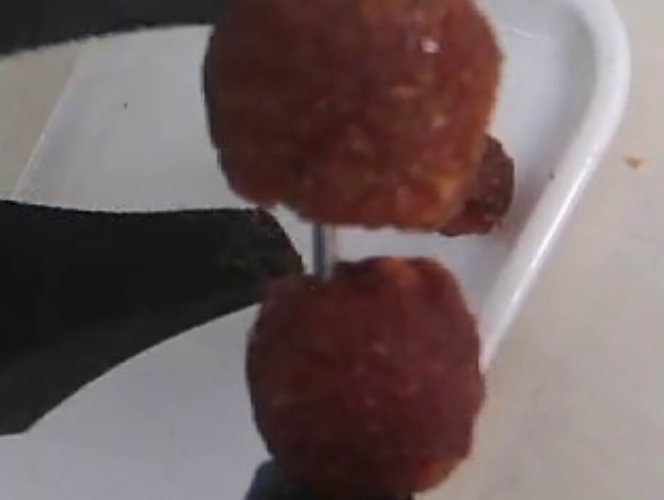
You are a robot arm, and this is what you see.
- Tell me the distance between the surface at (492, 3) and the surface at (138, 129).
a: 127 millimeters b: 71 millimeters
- a
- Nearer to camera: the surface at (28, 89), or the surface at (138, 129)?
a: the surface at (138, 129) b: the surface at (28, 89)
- a
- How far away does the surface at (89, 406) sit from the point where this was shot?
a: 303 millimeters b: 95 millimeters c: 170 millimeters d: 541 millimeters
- a
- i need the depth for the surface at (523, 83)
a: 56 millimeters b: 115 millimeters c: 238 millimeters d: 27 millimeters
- c
